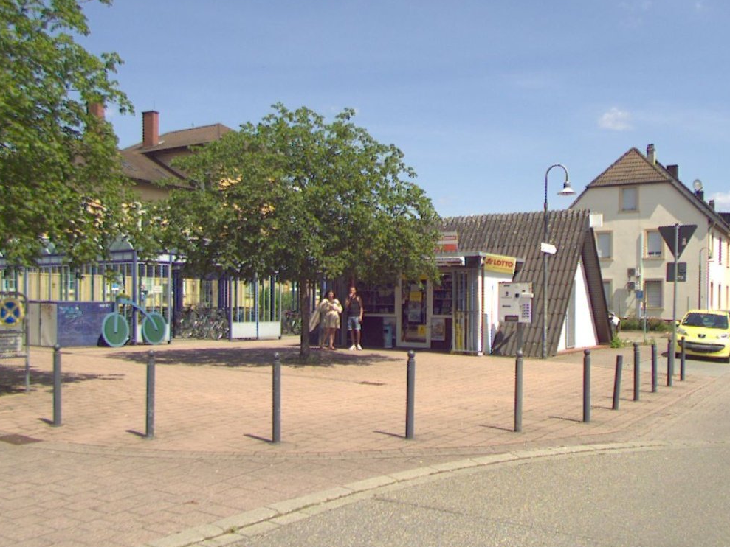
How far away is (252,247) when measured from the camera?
660 inches

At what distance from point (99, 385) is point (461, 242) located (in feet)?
47.0

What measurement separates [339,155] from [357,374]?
4666mm

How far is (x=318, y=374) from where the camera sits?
1452cm

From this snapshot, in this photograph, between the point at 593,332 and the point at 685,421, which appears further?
the point at 593,332

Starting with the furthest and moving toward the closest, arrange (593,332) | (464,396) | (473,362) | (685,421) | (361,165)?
(593,332) > (473,362) > (361,165) > (464,396) > (685,421)

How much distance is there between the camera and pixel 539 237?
72.6 ft

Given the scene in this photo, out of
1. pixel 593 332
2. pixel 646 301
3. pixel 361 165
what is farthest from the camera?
pixel 646 301

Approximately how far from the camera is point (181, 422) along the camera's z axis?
837 cm

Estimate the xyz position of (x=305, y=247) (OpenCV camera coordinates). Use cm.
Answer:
(-125, -52, 1537)

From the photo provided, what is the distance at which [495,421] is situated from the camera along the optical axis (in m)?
8.63

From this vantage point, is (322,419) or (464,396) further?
(464,396)

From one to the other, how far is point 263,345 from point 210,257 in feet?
19.4

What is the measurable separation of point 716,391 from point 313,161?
8.89 metres

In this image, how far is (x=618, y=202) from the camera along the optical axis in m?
46.5

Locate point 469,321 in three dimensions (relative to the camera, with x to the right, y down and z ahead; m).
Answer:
(2.79, 1.21, 19.40)

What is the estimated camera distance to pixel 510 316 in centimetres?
1914

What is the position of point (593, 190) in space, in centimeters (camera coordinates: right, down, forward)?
(1469, -511, 4740)

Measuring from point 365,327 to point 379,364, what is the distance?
6113 millimetres

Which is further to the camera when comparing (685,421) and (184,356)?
(184,356)

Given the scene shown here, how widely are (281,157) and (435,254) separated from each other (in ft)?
15.7

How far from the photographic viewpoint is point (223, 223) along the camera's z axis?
51.7 ft

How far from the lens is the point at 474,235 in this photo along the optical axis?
23.4 metres
